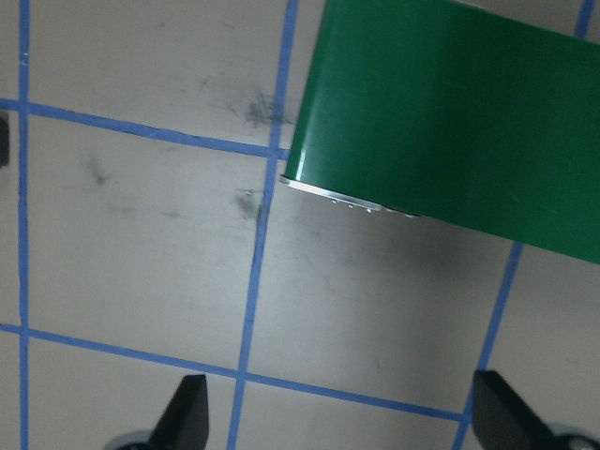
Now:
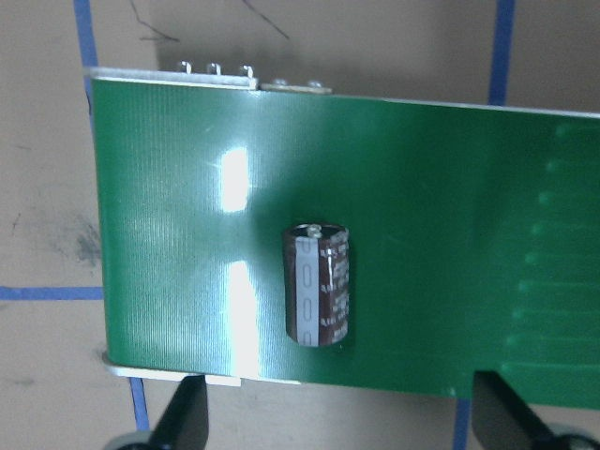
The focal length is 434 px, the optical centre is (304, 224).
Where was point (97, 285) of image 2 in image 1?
[253, 143]
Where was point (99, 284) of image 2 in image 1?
[256, 142]
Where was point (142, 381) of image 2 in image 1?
[266, 226]
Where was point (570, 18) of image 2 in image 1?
out of view
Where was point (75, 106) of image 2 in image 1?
[276, 2]
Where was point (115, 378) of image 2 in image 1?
[246, 221]
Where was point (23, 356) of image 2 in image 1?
[177, 192]
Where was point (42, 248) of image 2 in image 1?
[219, 107]
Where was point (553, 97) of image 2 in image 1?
out of view
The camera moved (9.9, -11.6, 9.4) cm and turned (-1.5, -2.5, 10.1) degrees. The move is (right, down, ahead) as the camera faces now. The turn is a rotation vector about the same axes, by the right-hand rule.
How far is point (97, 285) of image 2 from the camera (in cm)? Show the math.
Match in image 1: (253, 143)
Lens distortion: small
Without the rotation = (253, 143) rotated by (1.5, 2.5, -10.1) degrees = (257, 140)
Disparity in x = 257 − 97 = 160 px
Pixels from centre = 257 − 304 = -47 px
Depth = (focal length × move right − pixels from centre × move ahead) ÷ disparity = (434 × 9.9 − (-47) × 9.4) ÷ 160 = (4296.6 − (-441.8)) ÷ 160 = 4738.4 ÷ 160 = 29.6 cm
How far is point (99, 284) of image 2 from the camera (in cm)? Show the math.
Match in image 1: (256, 142)
Lens distortion: small
Without the rotation = (256, 142) rotated by (1.5, 2.5, -10.1) degrees = (260, 139)
Disparity in x = 260 − 99 = 161 px
Pixels from centre = 260 − 304 = -44 px
Depth = (focal length × move right − pixels from centre × move ahead) ÷ disparity = (434 × 9.9 − (-44) × 9.4) ÷ 161 = (4296.6 − (-413.6)) ÷ 161 = 4710.2 ÷ 161 = 29.3 cm
